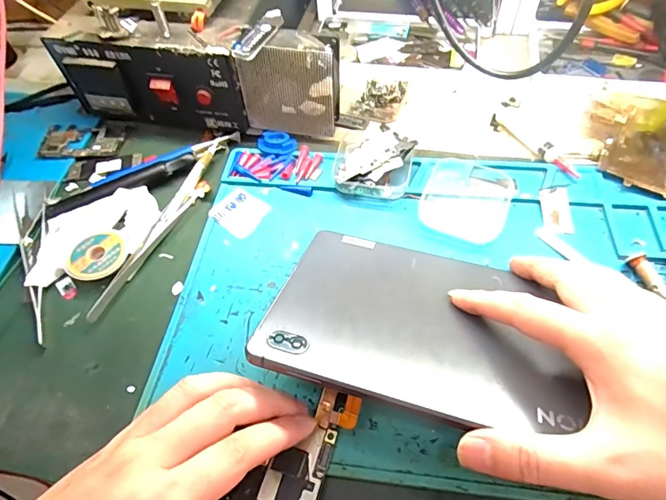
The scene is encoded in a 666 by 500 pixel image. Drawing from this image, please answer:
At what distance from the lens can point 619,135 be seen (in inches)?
13.92

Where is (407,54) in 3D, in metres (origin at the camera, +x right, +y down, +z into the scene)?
(0.081, -0.211, 0.453)

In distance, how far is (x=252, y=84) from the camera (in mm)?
352

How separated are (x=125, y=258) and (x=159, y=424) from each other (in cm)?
15.1

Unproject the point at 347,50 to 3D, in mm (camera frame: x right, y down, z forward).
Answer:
(15, -218, 459)

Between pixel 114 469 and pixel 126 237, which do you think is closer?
pixel 114 469

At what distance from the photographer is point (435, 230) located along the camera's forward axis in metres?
0.325

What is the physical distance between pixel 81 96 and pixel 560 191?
422 millimetres

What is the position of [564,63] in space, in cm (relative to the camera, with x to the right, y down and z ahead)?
(23.8, -19.1, 43.1)

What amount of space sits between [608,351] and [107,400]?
281 millimetres

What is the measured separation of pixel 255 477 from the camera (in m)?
0.238

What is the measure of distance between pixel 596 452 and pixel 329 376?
0.120m

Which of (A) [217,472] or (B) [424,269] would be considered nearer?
(A) [217,472]

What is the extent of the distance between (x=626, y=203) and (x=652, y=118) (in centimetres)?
9.9

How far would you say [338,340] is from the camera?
0.766ft

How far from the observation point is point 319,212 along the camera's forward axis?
0.338 m

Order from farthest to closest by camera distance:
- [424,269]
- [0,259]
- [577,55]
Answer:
[577,55] → [0,259] → [424,269]

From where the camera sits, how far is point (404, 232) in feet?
1.060

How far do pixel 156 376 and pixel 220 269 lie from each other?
8.5 centimetres

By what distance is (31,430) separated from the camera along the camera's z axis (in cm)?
26.1

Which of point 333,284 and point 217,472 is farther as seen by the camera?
point 333,284

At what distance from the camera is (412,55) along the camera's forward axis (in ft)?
1.473

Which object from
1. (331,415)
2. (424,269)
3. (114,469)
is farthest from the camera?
(424,269)
